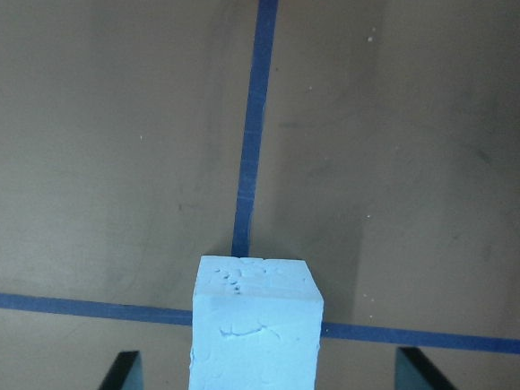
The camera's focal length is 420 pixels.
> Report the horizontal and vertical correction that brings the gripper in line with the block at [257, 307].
left 0.002 m / up 0.010 m
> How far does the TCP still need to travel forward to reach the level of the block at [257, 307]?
0.029 m
